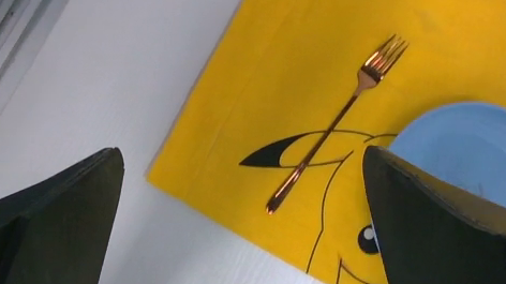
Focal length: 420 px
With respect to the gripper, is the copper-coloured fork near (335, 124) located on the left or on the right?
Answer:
Confirmed: right.
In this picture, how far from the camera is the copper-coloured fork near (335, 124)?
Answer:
It's roughly 16.1 inches from the lens.
